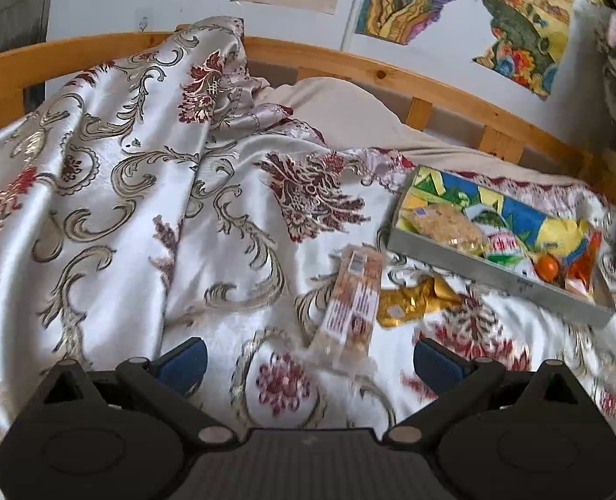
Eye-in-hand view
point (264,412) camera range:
0.180 meters.
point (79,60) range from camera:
0.319 meters.
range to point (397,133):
0.594 meters.
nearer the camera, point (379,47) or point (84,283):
Point (84,283).
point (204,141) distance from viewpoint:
0.374 meters.
